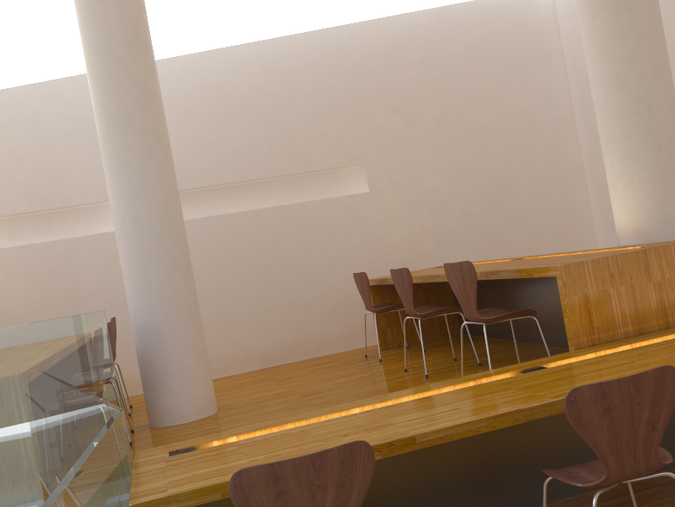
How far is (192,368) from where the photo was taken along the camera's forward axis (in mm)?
4714

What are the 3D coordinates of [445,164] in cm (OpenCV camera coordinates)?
(102, -84, 718)

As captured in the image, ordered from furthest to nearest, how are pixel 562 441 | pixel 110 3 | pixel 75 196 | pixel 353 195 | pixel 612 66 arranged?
1. pixel 353 195
2. pixel 75 196
3. pixel 110 3
4. pixel 612 66
5. pixel 562 441

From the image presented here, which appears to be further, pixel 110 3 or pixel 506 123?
pixel 506 123

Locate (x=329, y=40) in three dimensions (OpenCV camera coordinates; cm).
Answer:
(-7, -194, 698)

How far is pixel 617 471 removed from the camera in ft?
7.32

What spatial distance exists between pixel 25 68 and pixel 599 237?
17.9 feet

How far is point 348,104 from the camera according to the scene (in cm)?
699

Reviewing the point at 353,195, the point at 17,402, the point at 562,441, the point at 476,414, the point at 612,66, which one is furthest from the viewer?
the point at 353,195

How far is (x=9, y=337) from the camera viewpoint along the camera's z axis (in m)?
2.79

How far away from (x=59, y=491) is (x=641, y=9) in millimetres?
3685

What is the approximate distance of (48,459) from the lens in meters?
2.80

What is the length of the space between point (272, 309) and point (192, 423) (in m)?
2.22

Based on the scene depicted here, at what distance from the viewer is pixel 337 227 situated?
22.7 ft

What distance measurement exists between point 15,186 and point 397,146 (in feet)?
10.8

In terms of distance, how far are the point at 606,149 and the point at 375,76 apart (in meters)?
3.26

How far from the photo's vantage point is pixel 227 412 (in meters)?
4.77

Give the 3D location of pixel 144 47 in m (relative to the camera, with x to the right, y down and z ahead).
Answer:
(-1.19, -1.28, 4.79)

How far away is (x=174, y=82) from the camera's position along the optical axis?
6642 mm

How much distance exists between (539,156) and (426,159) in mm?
1174

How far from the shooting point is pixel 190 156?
6.64 metres

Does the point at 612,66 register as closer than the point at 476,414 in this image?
No

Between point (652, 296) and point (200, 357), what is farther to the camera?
point (200, 357)
